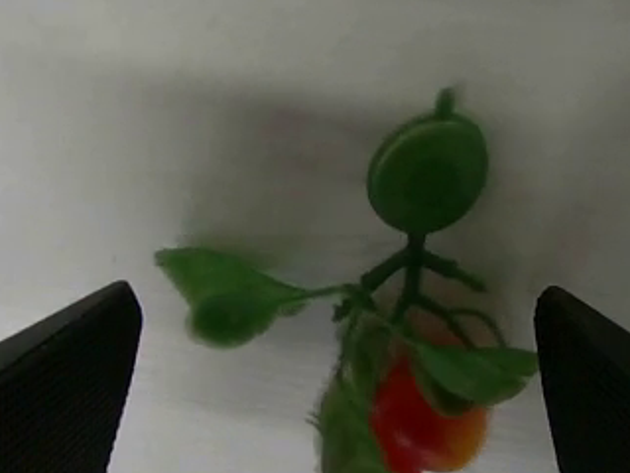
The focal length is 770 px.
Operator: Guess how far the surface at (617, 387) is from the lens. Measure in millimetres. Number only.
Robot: 101
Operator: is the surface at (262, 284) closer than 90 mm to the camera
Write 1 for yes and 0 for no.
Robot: 0
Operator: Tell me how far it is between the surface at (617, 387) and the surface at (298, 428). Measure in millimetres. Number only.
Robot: 107
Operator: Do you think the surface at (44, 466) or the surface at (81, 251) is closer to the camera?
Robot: surface at (44, 466)
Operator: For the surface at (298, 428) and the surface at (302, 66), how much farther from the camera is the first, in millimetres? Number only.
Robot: 63
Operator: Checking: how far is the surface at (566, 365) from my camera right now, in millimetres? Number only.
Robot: 129
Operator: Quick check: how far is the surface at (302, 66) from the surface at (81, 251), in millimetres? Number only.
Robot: 73
